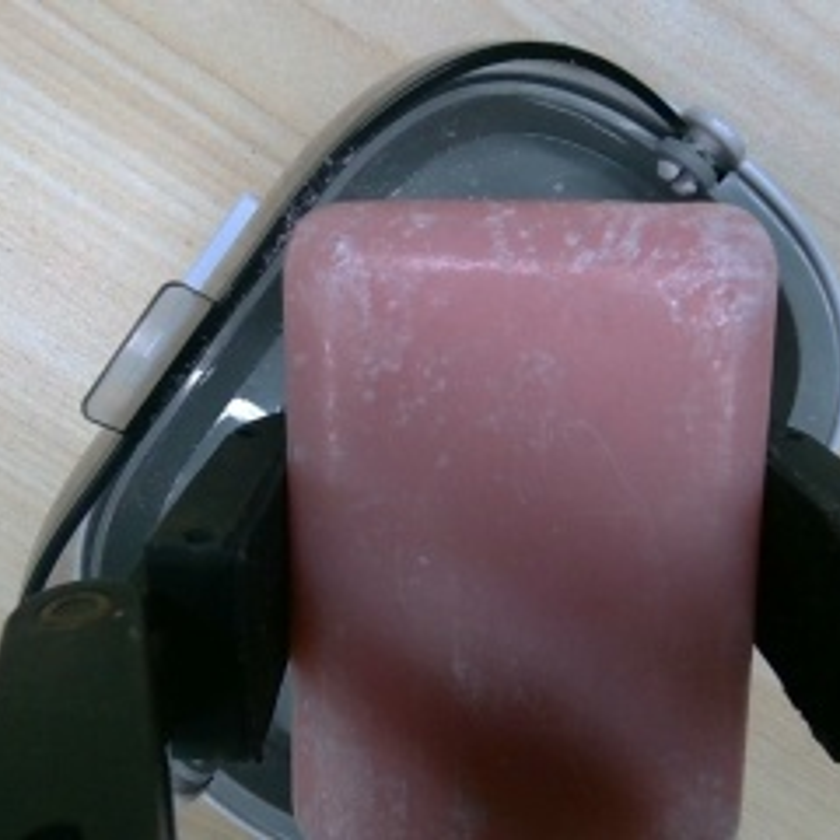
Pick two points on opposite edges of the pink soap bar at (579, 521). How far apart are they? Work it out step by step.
Physical span: about 4.8 cm
Edges: (295, 521), (757, 521)
Apparent span = 757 - 295 = 462 px
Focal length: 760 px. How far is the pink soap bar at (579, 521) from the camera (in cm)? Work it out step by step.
Distance = focal length * physical span / apparent span = 760 * 4.8 / 462 = 7.9 cm
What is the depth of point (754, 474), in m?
0.078
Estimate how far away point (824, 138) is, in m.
0.146
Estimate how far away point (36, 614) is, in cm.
6.7
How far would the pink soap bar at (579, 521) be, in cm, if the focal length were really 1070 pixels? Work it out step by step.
Distance = focal length * physical span / apparent span = 1070 * 4.8 / 462 = 11.1 cm
